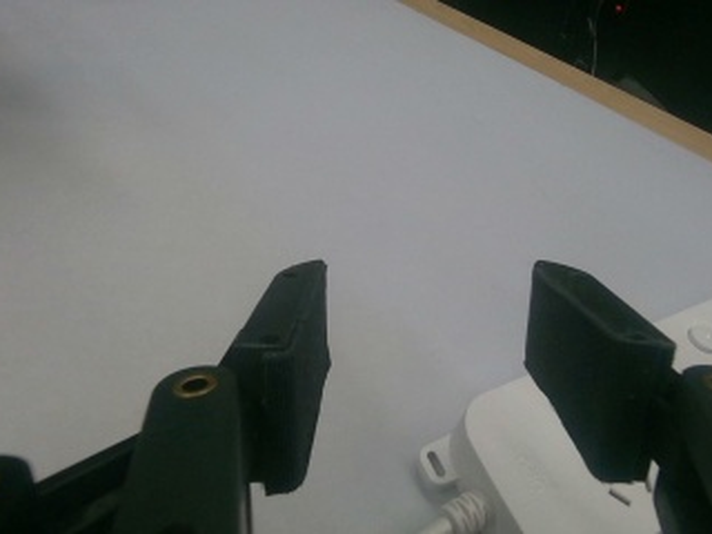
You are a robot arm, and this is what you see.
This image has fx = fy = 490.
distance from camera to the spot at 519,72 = 47 cm
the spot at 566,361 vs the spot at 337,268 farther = the spot at 337,268
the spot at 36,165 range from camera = 30 cm
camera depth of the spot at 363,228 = 29 cm
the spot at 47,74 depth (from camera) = 37 cm
